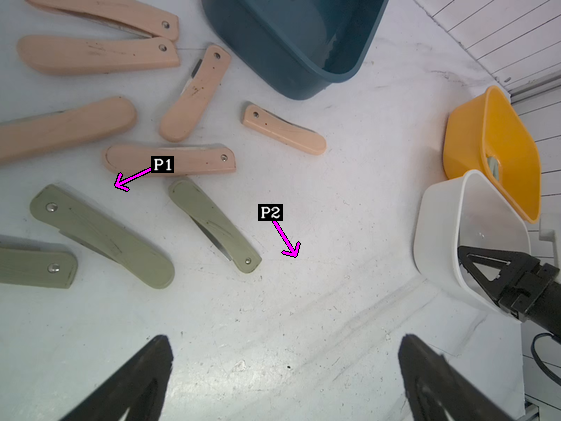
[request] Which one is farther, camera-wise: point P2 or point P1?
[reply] point P2
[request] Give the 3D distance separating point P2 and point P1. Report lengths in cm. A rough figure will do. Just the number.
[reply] 17
